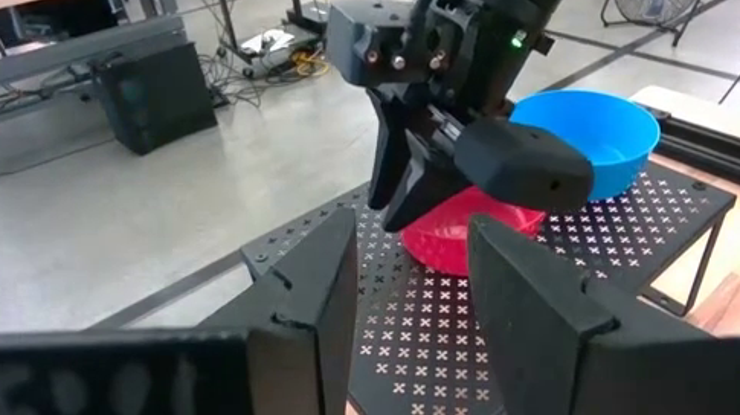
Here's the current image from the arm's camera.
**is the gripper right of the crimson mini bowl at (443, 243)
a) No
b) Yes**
a) No

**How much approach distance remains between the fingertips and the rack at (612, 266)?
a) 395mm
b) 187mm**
b) 187mm

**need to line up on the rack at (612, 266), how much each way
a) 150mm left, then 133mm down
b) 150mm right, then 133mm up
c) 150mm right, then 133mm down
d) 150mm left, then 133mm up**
c) 150mm right, then 133mm down

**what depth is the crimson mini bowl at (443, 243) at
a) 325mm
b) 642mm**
a) 325mm

